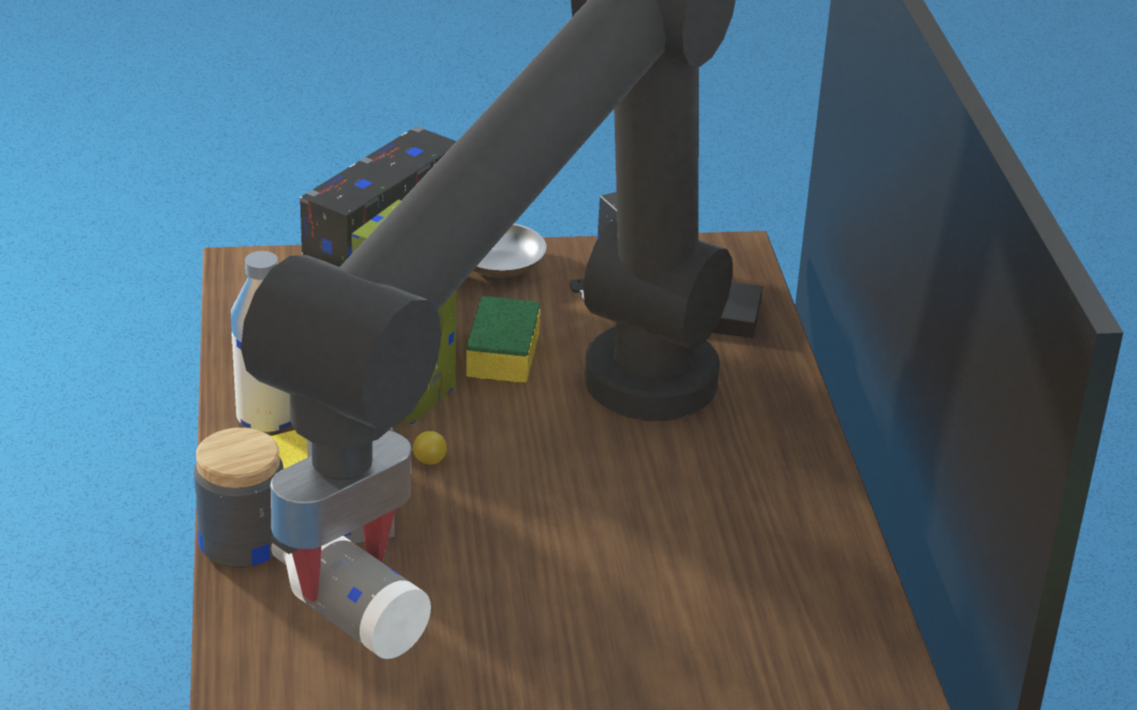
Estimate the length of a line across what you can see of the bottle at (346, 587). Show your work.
True span ≈ 6.0 cm
Edge pixels: (326, 617), (370, 555)
Span in pixels = √((370 - 326)² + (617 - 555)²) = 76 px
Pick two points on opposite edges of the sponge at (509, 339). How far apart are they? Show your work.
True span ≈ 6.7 cm
Edge pixels: (469, 335), (535, 342)
Span in pixels = √((535 - 469)² + (342 - 335)²) = 66 px
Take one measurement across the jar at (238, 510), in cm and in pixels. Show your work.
True span ≈ 12.3 cm
Edge pixels: (238, 428), (238, 566)
Span in pixels = 566 - 428 = 138 px
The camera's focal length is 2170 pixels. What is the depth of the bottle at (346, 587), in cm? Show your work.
Depth = focal length × true span / span in pixels = 2170 × 6.0 / 76 = 171.3 cm
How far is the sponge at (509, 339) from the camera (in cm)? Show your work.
Depth = focal length × true span / span in pixels = 2170 × 6.7 / 66 = 220.3 cm
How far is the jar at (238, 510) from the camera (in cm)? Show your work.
Depth = focal length × true span / span in pixels = 2170 × 12.3 / 138 = 193.4 cm
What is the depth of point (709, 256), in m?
2.068
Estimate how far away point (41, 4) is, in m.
4.516
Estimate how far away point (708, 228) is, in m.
3.867
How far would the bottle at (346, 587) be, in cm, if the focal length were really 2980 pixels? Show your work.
Depth = focal length × true span / span in pixels = 2980 × 6.0 / 76 = 235.3 cm
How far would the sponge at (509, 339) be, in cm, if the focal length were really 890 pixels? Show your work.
Depth = focal length × true span / span in pixels = 890 × 6.7 / 66 = 90.3 cm
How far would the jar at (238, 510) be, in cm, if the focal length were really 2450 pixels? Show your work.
Depth = focal length × true span / span in pixels = 2450 × 12.3 / 138 = 218.4 cm
